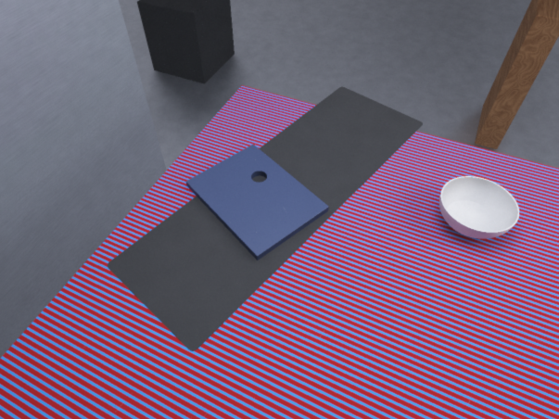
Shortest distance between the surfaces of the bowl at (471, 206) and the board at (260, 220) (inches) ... 7 inches
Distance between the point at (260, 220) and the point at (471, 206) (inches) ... 14 inches
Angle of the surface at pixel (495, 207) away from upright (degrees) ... 38 deg
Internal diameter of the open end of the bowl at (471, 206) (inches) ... 4 inches
